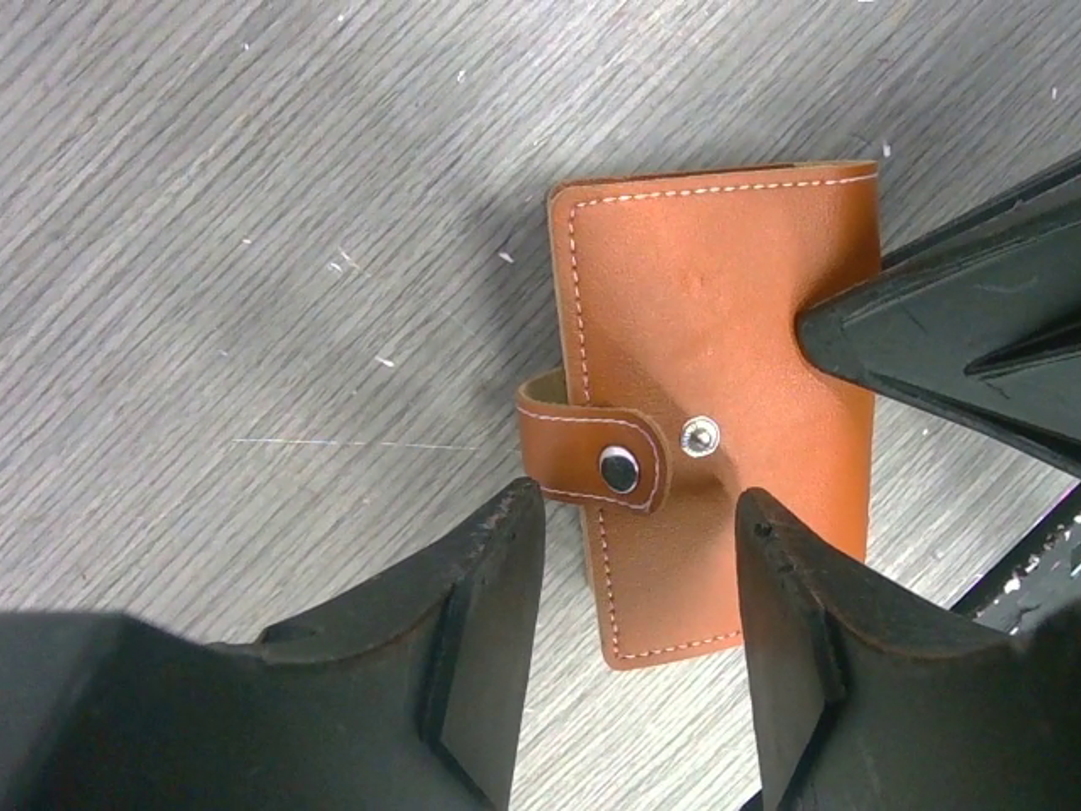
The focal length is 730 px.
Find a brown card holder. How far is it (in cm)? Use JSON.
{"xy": [686, 413], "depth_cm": 14.9}
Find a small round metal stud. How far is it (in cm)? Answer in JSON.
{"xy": [615, 460], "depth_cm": 13.9}
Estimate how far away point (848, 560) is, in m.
0.100
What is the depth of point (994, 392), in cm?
13.4
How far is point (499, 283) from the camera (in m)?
0.160
